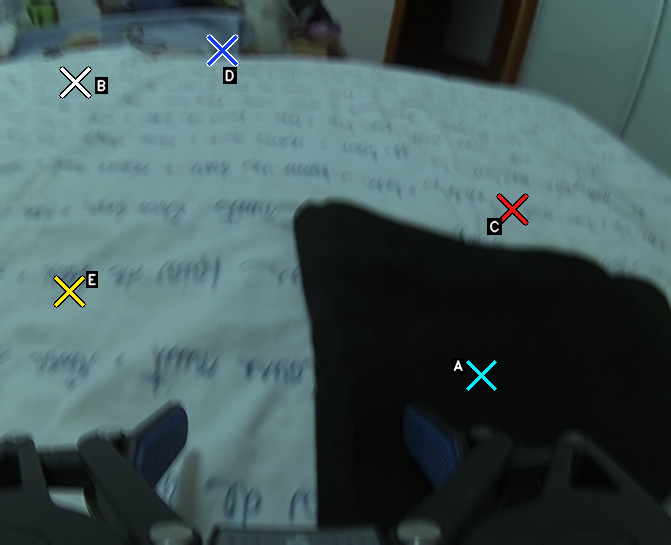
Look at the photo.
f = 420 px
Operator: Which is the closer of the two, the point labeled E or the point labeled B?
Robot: The point labeled E, I think.
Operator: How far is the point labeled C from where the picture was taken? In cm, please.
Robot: It's about 37.6cm away.
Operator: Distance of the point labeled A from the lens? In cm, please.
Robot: It's roughly 20.0cm from the lens.
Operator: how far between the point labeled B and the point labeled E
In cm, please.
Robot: The distance is about 50.9cm.
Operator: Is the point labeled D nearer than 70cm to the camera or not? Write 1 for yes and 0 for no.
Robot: 0
